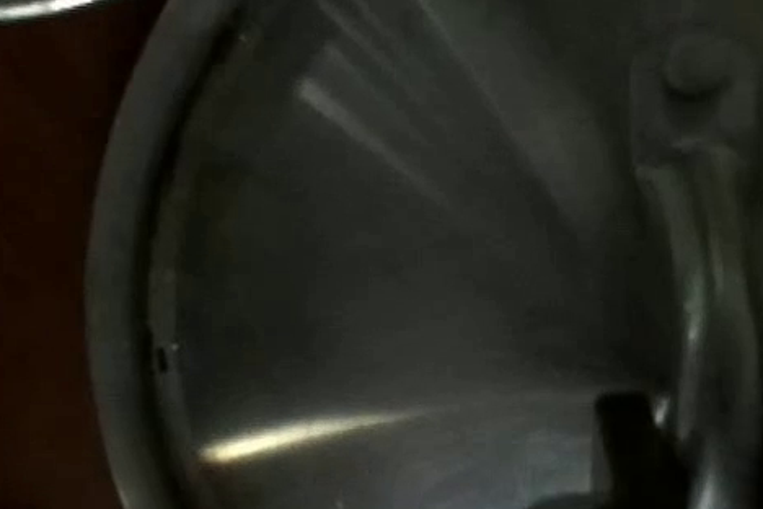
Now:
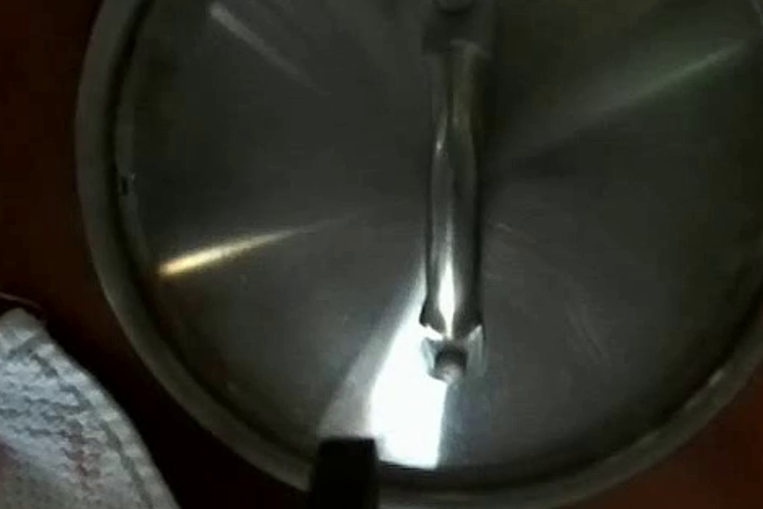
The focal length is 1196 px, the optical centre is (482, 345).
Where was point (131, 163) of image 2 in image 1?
[173, 329]
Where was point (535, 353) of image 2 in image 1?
out of view
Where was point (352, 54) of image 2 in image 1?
[517, 160]
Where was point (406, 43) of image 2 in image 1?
[603, 141]
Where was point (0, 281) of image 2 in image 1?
out of view
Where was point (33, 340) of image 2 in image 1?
out of view
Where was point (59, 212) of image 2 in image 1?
[66, 400]
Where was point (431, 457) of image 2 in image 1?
out of view
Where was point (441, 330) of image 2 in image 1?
out of view
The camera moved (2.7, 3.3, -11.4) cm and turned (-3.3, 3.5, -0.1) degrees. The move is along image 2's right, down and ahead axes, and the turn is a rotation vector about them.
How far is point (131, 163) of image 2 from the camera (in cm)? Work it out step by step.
In image 1: (173, 329)
Lens distortion: small
Corrected for the turn = (173, 329) rotated by (3.3, -3.5, 0.1) degrees = (93, 258)
Shift in y = 258 - 163 = 95 px
Pixels from centre = 258 - 345 = -87 px
Depth = (focal length · move down - pixels from centre · move ahead) / shift = (1196 · 3.3 - (-87) · (-11.4)) / 95 = (3946.8 - 991.8) / 95 = 2955 / 95 = 31.1 cm
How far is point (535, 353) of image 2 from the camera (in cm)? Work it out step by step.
In image 1: out of view, so can't triangulate
Depth ≈ 33.0 cm
